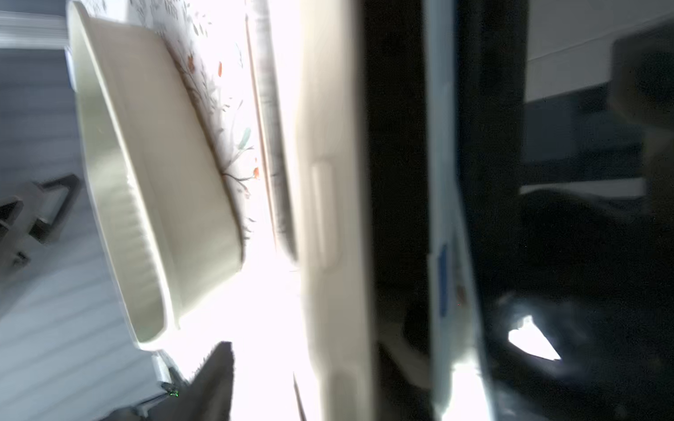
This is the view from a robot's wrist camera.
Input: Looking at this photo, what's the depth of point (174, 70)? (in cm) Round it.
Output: 21 centimetres
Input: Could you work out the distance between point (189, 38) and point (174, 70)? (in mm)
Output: 27 millimetres
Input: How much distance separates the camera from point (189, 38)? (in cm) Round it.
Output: 20 centimetres
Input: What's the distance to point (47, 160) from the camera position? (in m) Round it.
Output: 0.62 metres
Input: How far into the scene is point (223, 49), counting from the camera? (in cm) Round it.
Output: 17 centimetres
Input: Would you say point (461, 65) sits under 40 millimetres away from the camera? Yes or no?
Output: no
